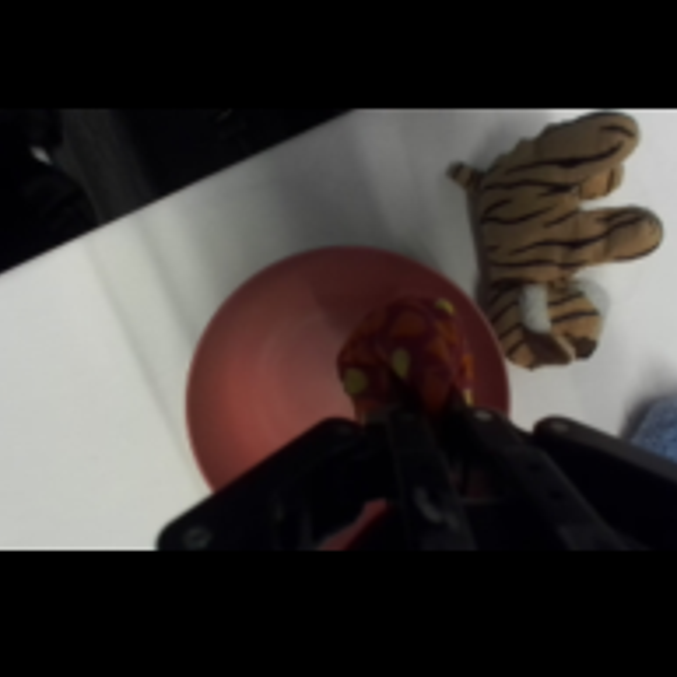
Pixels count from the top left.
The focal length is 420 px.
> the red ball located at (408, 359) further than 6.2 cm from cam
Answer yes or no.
Yes
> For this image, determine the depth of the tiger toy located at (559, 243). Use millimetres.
222 mm, roughly.
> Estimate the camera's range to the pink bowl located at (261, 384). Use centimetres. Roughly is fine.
Maybe 29 cm.
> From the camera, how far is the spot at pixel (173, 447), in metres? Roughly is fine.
Around 0.30 m.
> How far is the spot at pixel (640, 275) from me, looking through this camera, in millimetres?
Around 277 mm.
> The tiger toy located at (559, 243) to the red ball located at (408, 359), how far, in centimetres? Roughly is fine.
My estimate is 14 cm.
